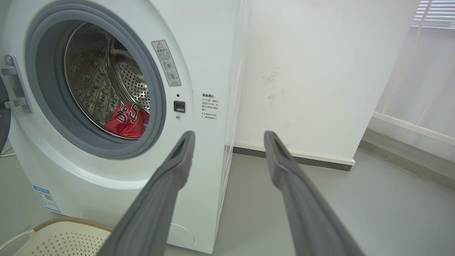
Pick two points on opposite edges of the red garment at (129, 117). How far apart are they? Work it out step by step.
Actual size ≈ 10.8 cm
Edge pixels: (119, 135), (138, 105)
Size in pixels = sqrt((138 - 119)^2 + (135 - 105)^2) = 36 px
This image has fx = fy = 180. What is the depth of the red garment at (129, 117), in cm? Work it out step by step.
Depth = focal length * actual size / size in pixels = 180 * 10.8 / 36 = 54.0 cm
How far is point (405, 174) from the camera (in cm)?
101.5
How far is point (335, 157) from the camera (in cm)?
97.2
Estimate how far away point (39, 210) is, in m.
0.601
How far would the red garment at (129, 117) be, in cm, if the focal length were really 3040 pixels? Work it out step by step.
Depth = focal length * actual size / size in pixels = 3040 * 10.8 / 36 = 912.0 cm
